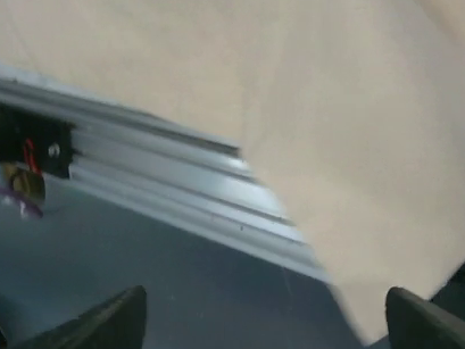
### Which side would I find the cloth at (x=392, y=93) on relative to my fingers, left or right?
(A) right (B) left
A

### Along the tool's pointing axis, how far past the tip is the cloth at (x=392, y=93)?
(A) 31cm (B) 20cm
B

